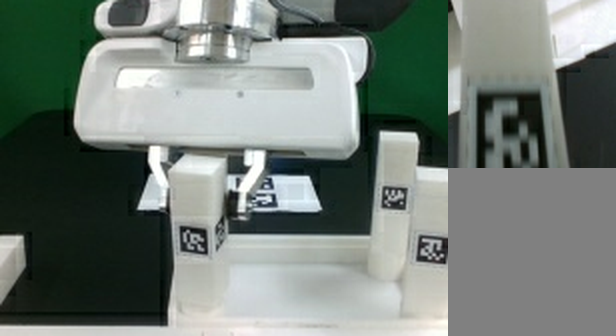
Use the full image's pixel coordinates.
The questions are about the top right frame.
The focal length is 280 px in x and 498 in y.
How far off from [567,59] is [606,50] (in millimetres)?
54

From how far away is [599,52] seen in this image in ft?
0.675

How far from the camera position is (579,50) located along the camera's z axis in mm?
161

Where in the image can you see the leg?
(507, 55)

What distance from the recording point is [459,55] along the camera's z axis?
0.154 m

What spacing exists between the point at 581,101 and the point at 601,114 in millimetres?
21

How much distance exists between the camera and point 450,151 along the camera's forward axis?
0.235 metres

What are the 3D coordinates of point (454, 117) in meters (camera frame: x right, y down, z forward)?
(-0.061, 0.015, 0.217)

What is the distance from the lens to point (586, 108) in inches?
9.17

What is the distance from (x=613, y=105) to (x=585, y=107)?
0.076 feet

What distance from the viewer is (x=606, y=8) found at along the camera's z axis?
15.0 centimetres

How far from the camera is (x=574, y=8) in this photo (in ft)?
0.484

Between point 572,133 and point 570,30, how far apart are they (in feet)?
0.330

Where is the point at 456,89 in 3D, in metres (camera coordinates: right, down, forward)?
(-0.044, 0.002, 0.158)

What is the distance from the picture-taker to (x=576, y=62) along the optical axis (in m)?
0.207
